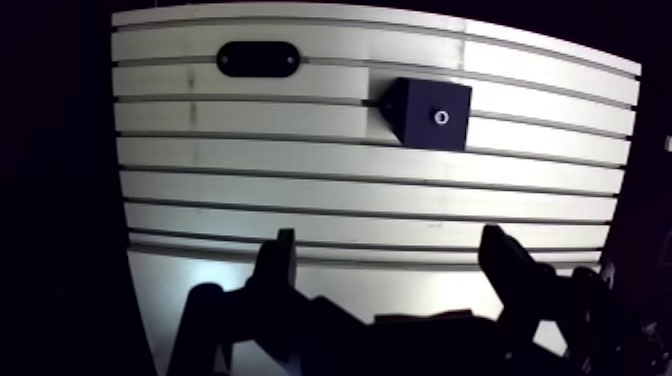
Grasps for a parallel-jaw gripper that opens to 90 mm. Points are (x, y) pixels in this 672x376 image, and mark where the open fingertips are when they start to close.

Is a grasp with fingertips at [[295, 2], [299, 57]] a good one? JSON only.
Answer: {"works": false, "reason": "finger_hits_object"}

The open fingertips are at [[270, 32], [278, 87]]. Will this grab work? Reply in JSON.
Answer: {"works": true}

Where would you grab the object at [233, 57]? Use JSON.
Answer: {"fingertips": [[254, 91], [262, 28]]}

